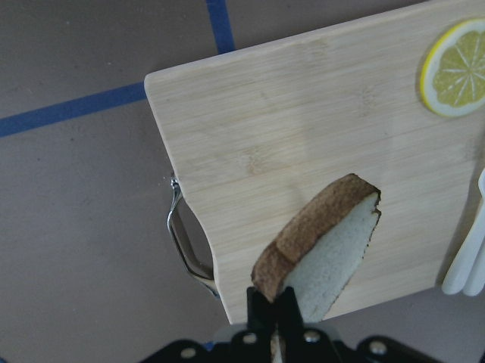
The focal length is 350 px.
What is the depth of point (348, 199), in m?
0.16
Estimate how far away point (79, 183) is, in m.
0.22
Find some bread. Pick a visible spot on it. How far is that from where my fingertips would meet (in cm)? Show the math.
Where the fingertips would meet: pixel (269, 308), depth ≈ 16.0 cm
Bread: pixel (315, 255), depth ≈ 15.4 cm
Forward = object depth - fingertip depth = 15.4 - 16.0 = -0.6 cm
Right of the fingertips ≈ 2.0 cm
Down from the fingertips ≈ -2.5 cm
Straight-line distance = sqrt(forward^2 + right^2 + down^2) = sqrt((-0.6)^2 + 2.0^2 + (-2.5)^2) = 3.3 cm
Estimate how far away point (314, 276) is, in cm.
16.4
